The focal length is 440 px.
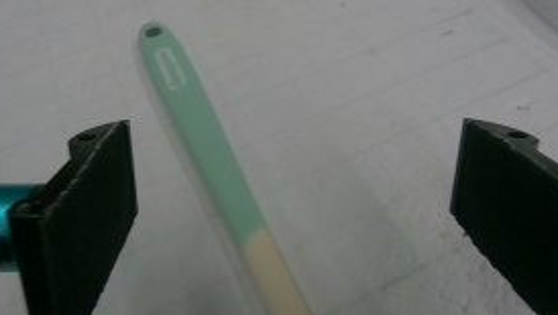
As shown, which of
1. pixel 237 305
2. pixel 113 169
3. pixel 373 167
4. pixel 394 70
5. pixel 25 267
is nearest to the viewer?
pixel 25 267

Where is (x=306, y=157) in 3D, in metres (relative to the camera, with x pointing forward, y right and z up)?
(0.145, 0.009, 0.000)

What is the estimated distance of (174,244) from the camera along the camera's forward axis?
12.9 centimetres

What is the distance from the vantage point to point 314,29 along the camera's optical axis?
0.592ft

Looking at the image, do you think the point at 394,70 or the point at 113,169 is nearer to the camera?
the point at 113,169

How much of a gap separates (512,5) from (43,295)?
19.5 cm

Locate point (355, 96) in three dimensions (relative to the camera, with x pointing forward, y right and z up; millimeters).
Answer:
(159, 27, 22)

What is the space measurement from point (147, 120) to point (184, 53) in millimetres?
33

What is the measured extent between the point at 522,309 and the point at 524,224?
4.8 centimetres

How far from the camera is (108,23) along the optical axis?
18.8cm

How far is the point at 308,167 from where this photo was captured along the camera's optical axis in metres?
0.143

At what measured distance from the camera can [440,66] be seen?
0.166 metres

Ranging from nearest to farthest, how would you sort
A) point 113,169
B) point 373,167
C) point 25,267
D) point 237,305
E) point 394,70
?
point 25,267
point 113,169
point 237,305
point 373,167
point 394,70

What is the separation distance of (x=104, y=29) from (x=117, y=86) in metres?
0.037

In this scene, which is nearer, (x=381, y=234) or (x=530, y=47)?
(x=381, y=234)

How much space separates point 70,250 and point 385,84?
0.124 meters

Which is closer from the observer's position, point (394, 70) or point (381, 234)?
point (381, 234)

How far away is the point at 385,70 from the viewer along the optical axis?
166mm

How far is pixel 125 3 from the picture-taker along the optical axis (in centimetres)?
19.6

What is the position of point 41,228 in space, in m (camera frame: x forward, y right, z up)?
(0.063, -0.035, -0.010)

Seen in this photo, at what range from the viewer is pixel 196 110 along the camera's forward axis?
154mm

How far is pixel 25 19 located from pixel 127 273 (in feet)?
0.458

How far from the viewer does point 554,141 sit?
146 mm
